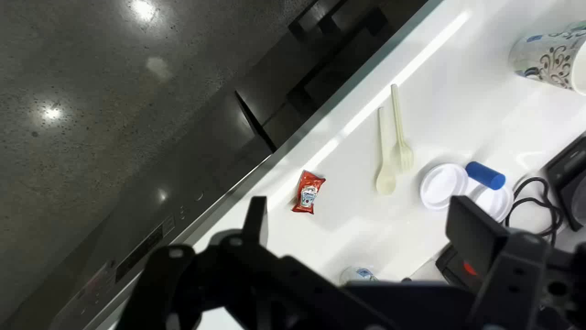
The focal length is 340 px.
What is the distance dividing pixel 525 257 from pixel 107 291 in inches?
26.11

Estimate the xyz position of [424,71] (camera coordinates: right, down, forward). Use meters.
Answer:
(0.196, -0.145, 0.510)

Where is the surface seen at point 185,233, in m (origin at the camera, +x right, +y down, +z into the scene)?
(-0.178, 0.107, 0.546)

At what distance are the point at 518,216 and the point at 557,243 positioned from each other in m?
0.142

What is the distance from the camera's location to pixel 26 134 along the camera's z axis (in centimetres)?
115.5

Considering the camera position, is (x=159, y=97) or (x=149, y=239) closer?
(x=149, y=239)

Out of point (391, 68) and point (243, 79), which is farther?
point (243, 79)

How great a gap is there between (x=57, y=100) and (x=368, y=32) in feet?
3.566

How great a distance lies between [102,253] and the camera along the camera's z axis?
2.887 ft

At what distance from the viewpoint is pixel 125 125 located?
1.221 metres

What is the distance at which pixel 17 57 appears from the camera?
1.073 m

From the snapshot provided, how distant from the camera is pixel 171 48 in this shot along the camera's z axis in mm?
1171

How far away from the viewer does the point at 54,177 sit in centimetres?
122.6

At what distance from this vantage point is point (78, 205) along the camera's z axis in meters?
1.285

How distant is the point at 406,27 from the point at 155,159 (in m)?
1.072

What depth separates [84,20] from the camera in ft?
3.547

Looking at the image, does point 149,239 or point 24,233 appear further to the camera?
point 24,233

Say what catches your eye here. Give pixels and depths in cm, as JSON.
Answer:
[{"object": "red packet", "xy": [309, 192], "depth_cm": 51.8}, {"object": "spoon", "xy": [386, 171], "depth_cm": 54.7}, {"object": "fork", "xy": [404, 151], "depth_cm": 53.8}]
